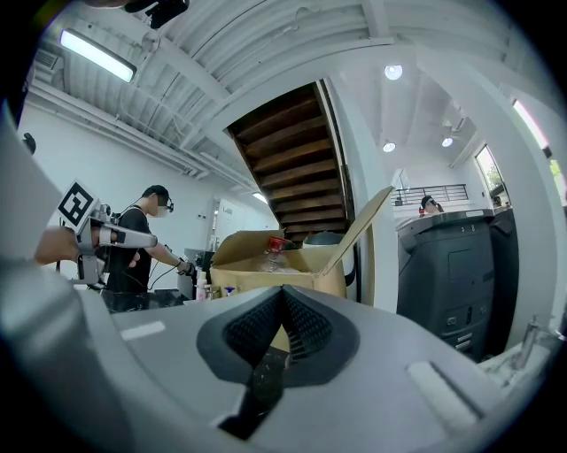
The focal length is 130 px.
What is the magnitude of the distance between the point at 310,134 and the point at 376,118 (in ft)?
13.162

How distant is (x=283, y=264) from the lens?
760 millimetres

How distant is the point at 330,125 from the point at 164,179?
2.743m

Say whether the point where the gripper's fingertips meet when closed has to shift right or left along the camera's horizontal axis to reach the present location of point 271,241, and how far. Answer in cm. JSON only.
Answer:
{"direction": "left", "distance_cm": 7.8}

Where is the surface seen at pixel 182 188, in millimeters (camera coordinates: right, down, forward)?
(-1943, -651, 2164)

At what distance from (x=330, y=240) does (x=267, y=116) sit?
5.256 feet

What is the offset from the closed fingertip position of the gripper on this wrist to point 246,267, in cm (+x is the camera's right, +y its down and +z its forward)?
(-23.9, 24.4, 72.0)

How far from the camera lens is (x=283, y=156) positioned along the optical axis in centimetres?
171.1

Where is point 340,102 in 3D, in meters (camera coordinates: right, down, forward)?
(0.390, -0.835, 0.704)

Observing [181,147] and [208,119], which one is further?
[181,147]

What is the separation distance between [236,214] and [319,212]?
2.068m

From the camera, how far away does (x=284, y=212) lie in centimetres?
246.7

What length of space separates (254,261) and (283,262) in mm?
225

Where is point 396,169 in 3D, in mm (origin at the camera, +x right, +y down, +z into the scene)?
(4703, -2214, 4452)

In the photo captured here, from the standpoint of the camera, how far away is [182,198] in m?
2.143

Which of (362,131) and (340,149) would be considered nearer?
(362,131)

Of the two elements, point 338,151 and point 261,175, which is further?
point 261,175

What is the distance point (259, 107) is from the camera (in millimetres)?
1333

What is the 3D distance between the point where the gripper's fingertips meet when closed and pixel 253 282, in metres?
0.333

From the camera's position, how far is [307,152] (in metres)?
1.543

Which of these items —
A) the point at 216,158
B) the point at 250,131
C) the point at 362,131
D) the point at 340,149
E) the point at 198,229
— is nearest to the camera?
the point at 362,131

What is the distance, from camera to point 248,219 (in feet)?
11.970

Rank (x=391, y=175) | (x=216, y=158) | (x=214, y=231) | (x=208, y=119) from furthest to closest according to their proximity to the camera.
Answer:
(x=391, y=175), (x=214, y=231), (x=216, y=158), (x=208, y=119)

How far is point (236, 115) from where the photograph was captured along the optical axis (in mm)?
1256

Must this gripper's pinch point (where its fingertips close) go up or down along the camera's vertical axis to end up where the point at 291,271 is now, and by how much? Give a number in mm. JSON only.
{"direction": "down", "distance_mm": 152}

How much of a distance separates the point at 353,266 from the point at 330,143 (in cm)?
138.1

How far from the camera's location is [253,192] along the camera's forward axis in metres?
3.138
